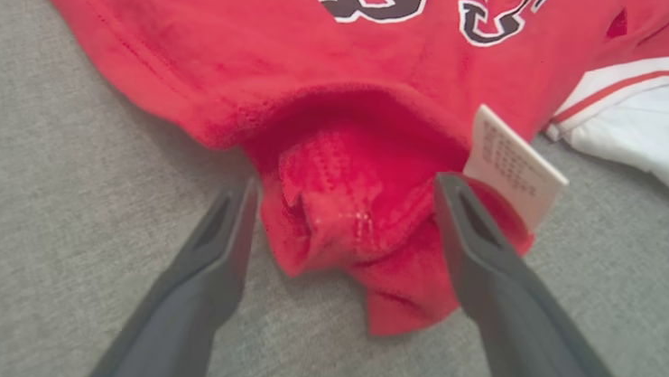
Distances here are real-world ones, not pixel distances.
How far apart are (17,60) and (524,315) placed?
0.177 metres

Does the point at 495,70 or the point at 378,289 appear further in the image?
the point at 495,70

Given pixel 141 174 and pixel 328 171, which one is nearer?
pixel 328 171

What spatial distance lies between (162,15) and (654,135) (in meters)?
0.181

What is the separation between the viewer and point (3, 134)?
13.7 centimetres

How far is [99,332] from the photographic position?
113 mm

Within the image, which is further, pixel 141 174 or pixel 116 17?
pixel 116 17

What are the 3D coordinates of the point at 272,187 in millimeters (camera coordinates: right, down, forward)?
(-18, 0, 127)

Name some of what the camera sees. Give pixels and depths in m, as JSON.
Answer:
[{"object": "small white label", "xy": [516, 168], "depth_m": 0.101}]

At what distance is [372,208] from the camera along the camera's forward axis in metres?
0.111

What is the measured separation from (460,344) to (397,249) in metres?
0.037

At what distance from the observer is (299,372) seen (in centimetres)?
11.7

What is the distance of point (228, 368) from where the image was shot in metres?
0.114

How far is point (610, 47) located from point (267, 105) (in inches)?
6.25

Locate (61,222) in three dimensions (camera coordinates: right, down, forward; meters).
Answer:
(-0.075, 0.009, 0.125)

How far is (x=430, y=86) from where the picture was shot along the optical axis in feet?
0.500

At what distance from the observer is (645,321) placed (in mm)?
143

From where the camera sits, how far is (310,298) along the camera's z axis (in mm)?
126
